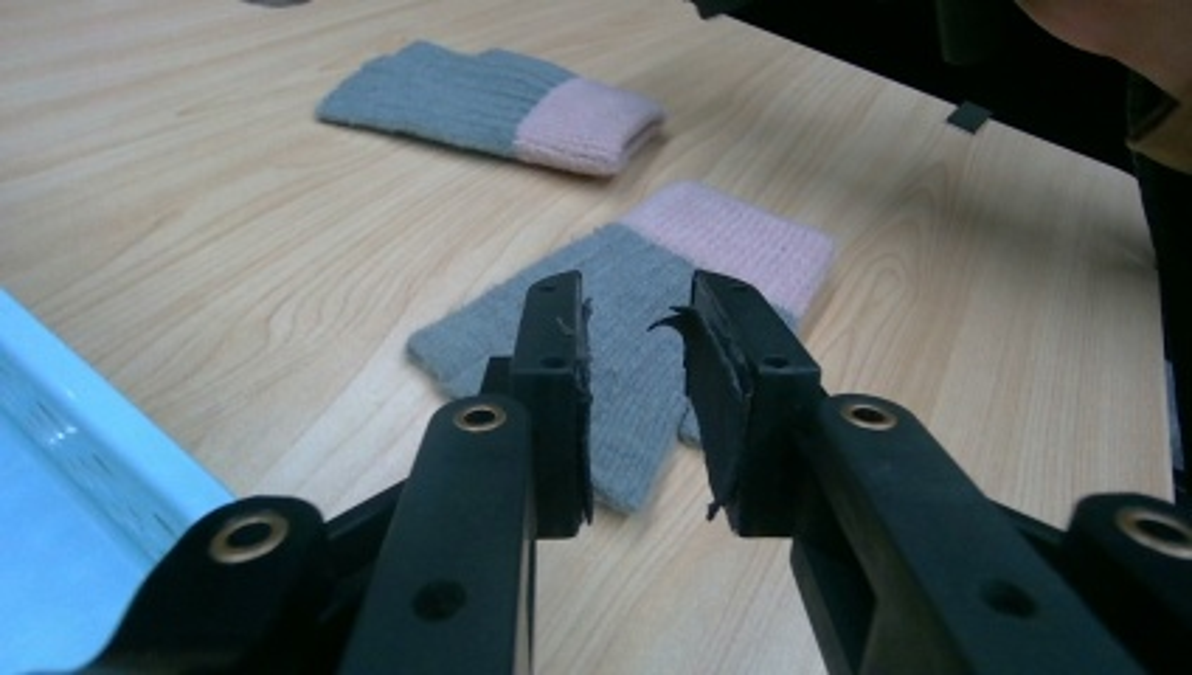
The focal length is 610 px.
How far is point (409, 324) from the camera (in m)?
0.208
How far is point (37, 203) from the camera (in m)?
0.219
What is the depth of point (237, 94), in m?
0.291
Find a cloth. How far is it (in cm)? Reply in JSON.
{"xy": [493, 102], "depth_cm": 29.6}
